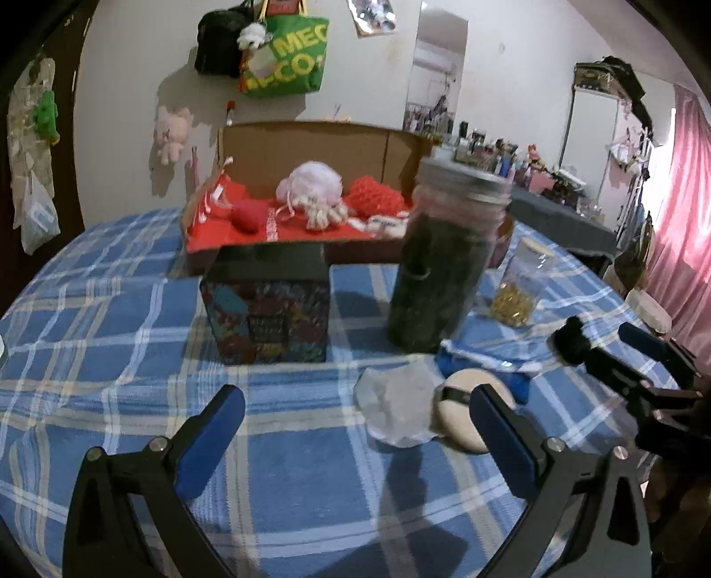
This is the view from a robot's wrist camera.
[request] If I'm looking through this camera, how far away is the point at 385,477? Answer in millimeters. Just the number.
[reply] 116
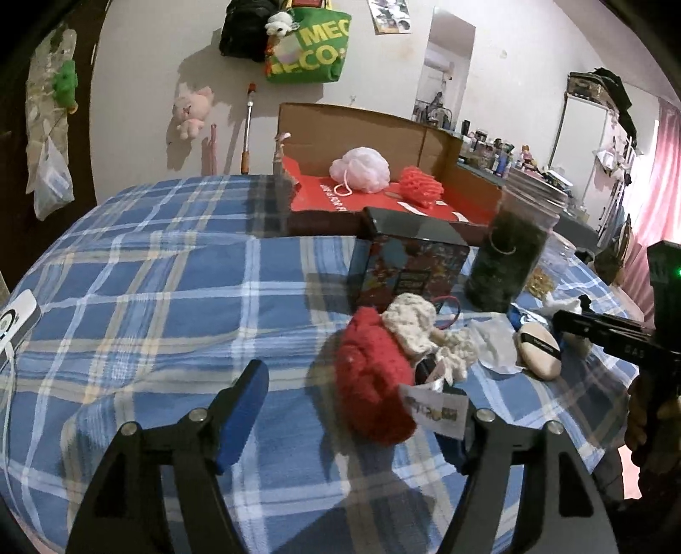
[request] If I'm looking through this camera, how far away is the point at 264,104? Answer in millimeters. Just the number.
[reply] 933
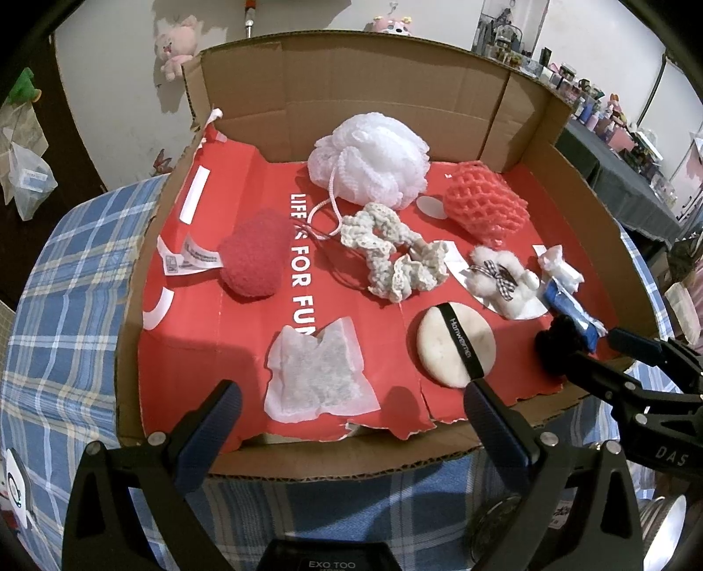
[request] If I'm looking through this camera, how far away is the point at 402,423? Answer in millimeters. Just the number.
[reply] 128
